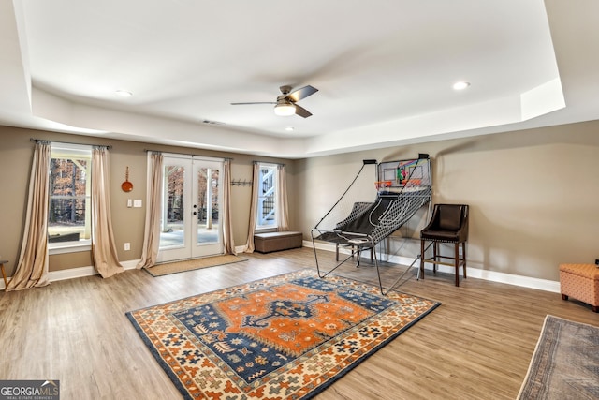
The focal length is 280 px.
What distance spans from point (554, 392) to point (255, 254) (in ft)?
17.7

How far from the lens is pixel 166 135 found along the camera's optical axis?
4.96 m

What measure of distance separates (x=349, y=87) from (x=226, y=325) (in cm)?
308

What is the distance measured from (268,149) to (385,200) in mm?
2836

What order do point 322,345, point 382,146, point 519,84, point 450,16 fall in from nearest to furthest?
1. point 450,16
2. point 322,345
3. point 519,84
4. point 382,146

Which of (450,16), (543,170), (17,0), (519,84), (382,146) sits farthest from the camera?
(382,146)

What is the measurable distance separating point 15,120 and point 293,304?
436cm

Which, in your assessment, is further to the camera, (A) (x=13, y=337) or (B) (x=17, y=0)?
(A) (x=13, y=337)

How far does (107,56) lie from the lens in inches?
107

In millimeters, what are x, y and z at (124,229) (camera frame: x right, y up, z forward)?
(-3182, -543, 5109)

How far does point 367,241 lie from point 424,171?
208 cm

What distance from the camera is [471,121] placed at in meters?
4.20

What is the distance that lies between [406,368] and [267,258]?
4.22m

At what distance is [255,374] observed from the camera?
211cm

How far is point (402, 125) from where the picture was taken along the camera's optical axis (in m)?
4.98

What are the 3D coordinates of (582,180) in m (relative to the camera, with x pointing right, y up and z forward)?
(3.81, 0.26, 3.79)

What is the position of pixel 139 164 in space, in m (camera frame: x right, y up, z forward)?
(-2.99, 0.67, 5.28)

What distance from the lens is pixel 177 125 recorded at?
509cm

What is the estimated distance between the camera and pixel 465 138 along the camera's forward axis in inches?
189

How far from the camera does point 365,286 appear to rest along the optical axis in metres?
4.17

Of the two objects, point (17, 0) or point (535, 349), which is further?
point (535, 349)

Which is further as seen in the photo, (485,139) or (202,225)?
(202,225)

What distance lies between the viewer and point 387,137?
519 cm
